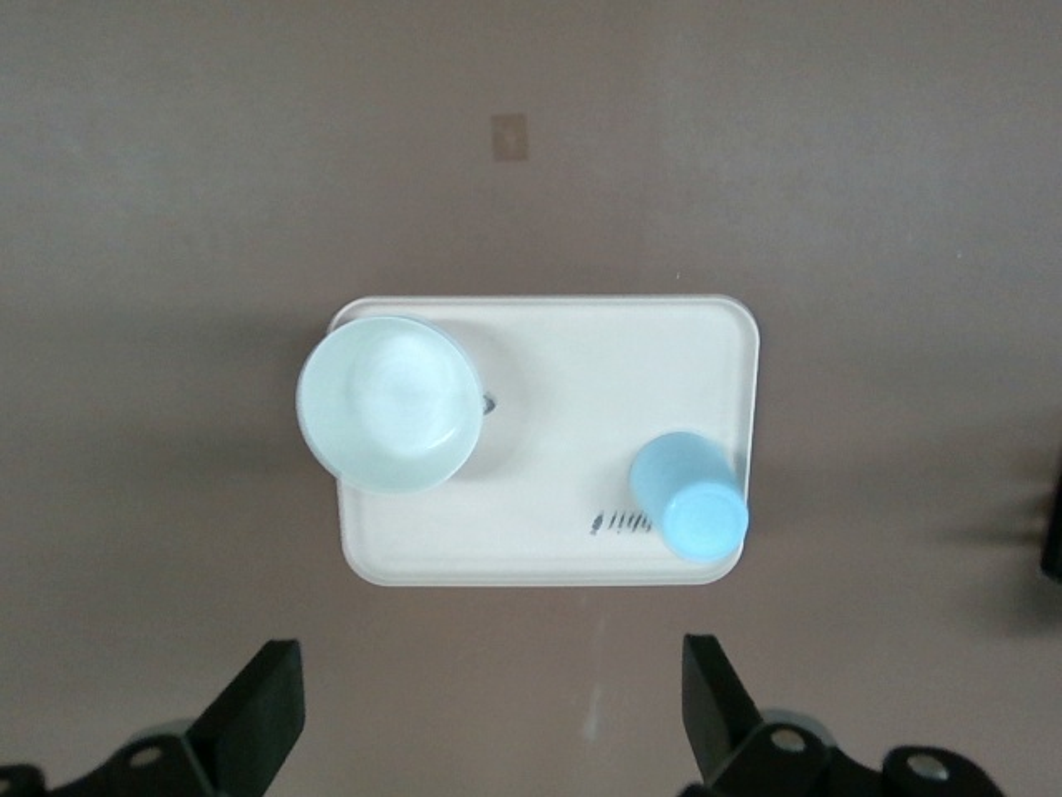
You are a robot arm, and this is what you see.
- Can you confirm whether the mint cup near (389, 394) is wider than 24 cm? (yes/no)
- no
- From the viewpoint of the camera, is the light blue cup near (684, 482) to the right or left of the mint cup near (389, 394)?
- right
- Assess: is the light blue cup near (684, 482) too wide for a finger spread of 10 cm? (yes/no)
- no
